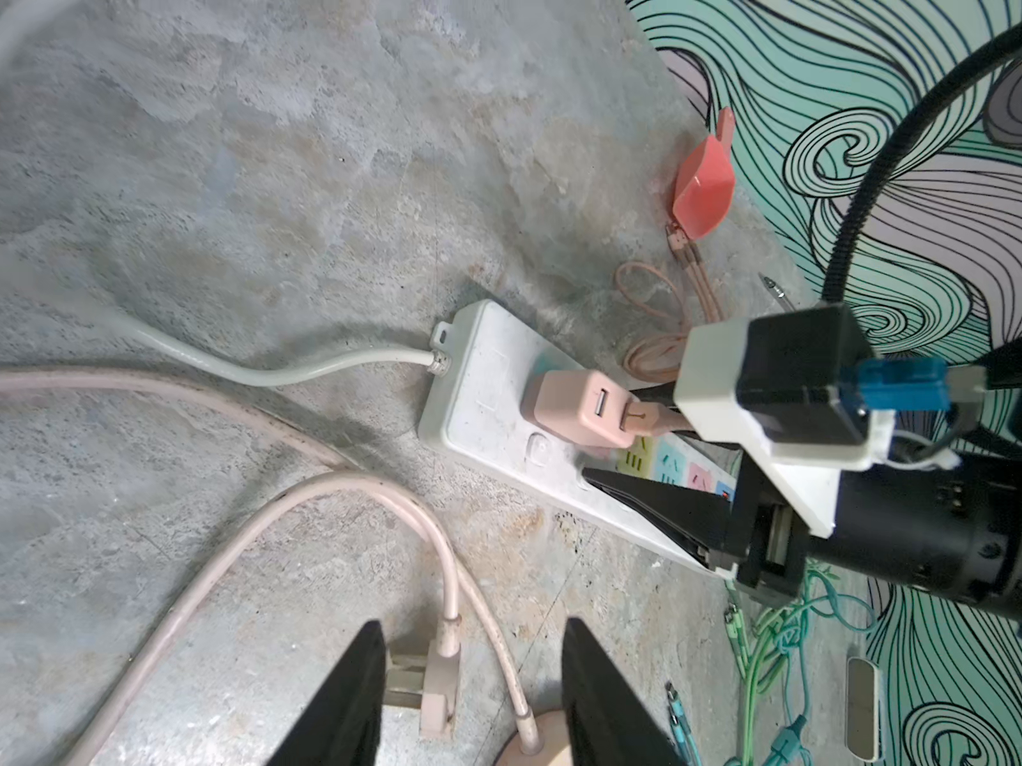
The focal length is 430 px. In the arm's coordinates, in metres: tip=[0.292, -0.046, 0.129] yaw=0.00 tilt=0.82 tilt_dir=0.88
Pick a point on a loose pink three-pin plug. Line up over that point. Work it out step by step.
Loose pink three-pin plug: at (437, 683)
Going straight down, the gripper lands at: (316, 548)
Error right in the picture: about 0.046 m
Error up in the picture: about -0.055 m
Picture right, in the arm's axes = (cos(yaw), sin(yaw)) = (cos(0.00), sin(0.00)) = (1.000, 0.000)
Picture up, in the arm's axes = (-sin(yaw), cos(yaw)) = (0.000, 1.000)
Move = error right * picture right + error up * picture up = 0.046 * (1.000, 0.000) + (-0.055) * (0.000, 1.000) = (0.046, -0.055) m
Target = tip + move = (0.292, -0.046) + (0.046, -0.055) = (0.338, -0.101) m
Distance to move = sqrt(0.046^2 + (-0.055)^2) = 0.072 m
Lined up before the move (within 0.02 m)? 0.072 >= 0.02, so no
